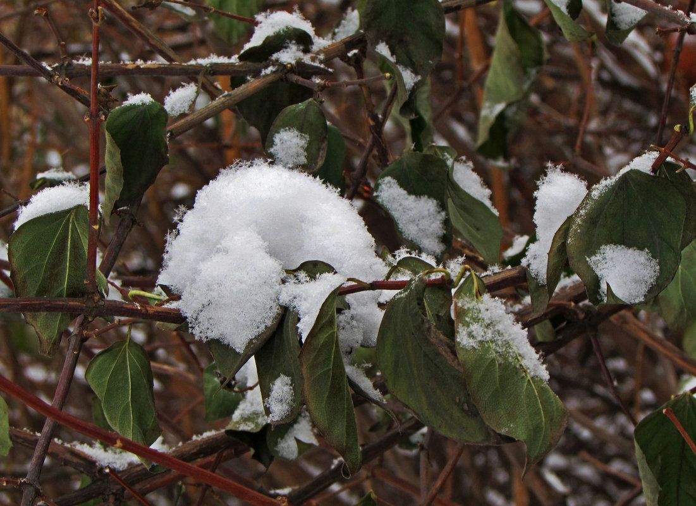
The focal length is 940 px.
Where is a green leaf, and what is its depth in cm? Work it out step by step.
Location: (329, 386)
Opposite edges: (322, 304), (350, 472)
Span in the image = sqrt((350 - 322)^2 + (472 - 304)^2) = 170 px
True span: about 5.5 cm
Distance = focal length * true span / span in the image = 940 * 5.5 / 170 = 30.4 cm
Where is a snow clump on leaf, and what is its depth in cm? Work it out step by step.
Location: (262, 249)
Opposite edges: (158, 280), (363, 222)
Span in the image = sqrt((363 - 158)^2 + (280 - 222)^2) = 213 px
True span: about 7.8 cm
Distance = focal length * true span / span in the image = 940 * 7.8 / 213 = 34.4 cm
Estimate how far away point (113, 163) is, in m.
0.351
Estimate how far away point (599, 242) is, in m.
0.324
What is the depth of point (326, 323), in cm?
30.5
